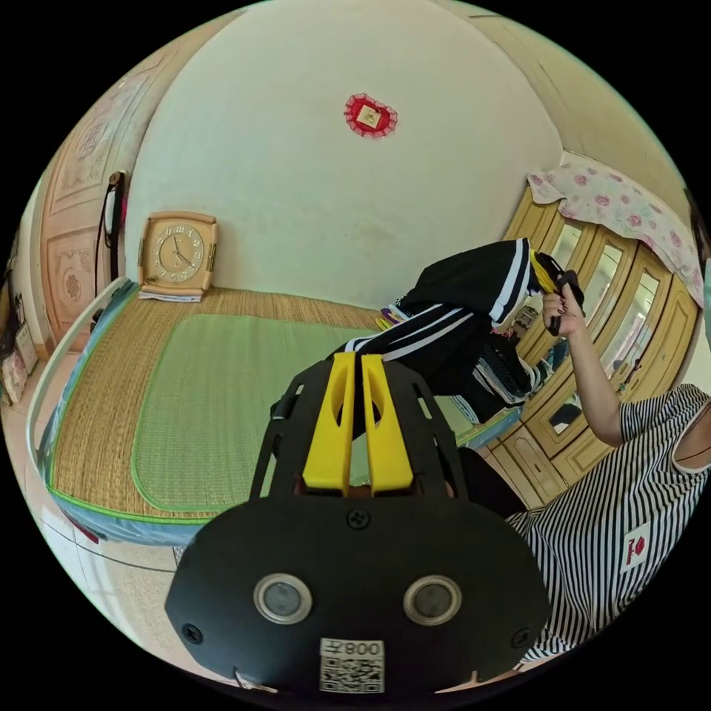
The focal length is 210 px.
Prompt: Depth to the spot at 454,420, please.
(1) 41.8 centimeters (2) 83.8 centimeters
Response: 2

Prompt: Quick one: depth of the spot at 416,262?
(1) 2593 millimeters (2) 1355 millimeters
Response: 2

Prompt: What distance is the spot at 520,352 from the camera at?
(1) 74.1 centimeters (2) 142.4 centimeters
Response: 2

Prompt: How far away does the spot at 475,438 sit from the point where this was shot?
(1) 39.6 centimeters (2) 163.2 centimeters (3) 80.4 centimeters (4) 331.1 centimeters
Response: 3

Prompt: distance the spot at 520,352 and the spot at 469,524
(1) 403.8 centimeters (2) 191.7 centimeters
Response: 2

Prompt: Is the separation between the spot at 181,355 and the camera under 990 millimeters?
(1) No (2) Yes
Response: 2

